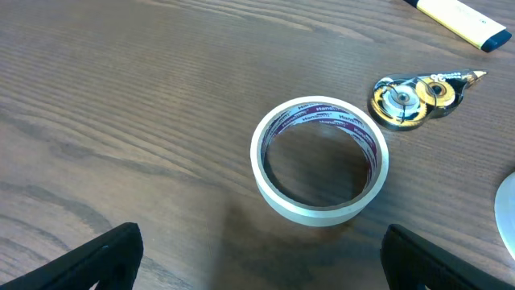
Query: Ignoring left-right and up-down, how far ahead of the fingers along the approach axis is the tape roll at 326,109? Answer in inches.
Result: Around 4.6 inches forward.
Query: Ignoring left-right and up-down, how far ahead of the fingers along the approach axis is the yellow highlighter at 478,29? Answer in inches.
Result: Around 7.2 inches forward.
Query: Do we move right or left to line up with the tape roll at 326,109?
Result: Right.
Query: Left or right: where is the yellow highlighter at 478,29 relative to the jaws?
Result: Should be right.
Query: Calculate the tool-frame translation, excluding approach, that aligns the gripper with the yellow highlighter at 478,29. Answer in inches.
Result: Go 7.7 inches right and 2.5 inches up.
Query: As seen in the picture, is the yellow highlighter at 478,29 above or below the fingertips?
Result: The yellow highlighter at 478,29 appears above the fingertips in the picture.
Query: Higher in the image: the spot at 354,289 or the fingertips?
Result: The fingertips are higher in the image.
